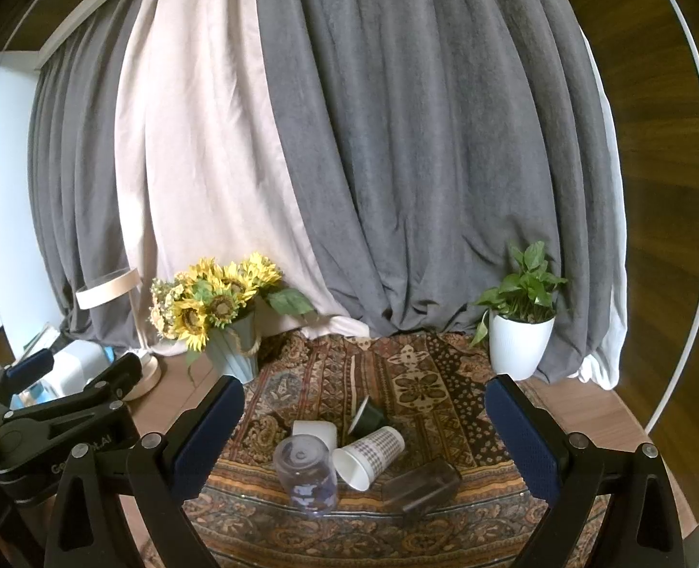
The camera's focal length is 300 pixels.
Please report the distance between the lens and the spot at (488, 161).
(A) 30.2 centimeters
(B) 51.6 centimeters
B
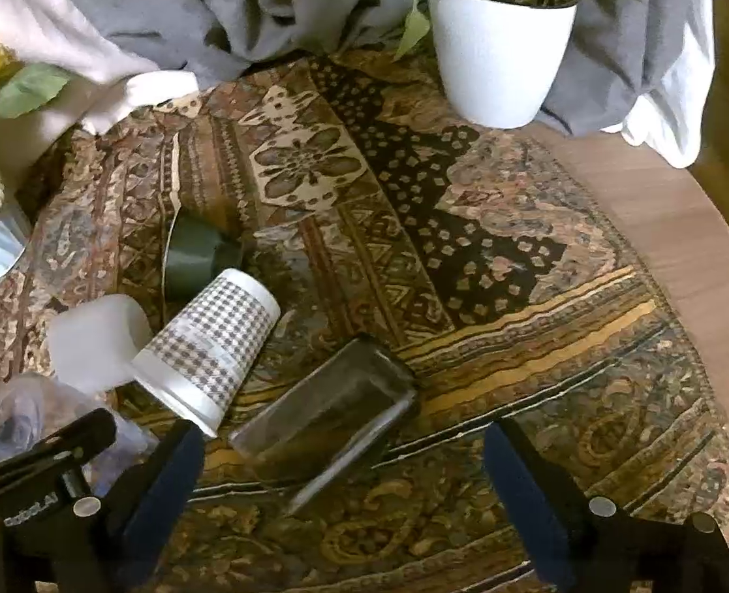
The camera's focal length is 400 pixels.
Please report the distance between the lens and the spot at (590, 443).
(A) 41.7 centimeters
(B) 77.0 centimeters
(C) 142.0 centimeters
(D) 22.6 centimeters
D
